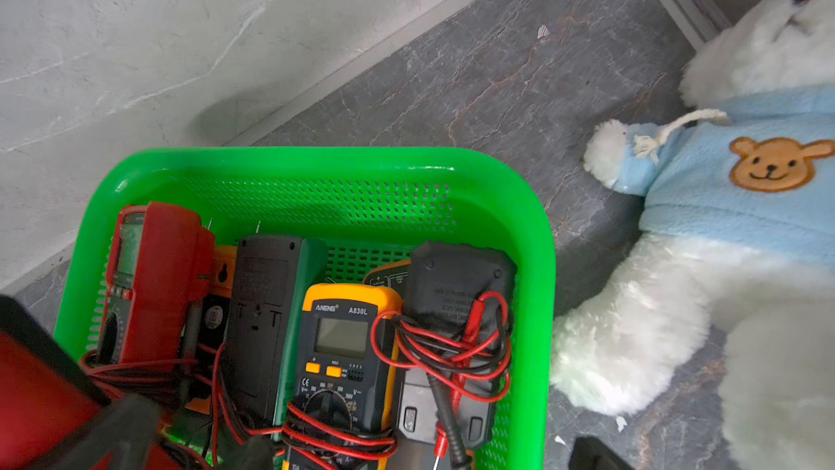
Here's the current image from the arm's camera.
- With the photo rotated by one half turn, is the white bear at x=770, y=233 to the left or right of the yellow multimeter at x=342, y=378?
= left
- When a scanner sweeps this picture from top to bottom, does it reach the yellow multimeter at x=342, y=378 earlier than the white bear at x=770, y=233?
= no
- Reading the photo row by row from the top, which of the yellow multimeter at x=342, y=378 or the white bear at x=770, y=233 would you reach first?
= the white bear
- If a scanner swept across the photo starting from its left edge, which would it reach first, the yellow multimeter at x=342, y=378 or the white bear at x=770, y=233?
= the yellow multimeter
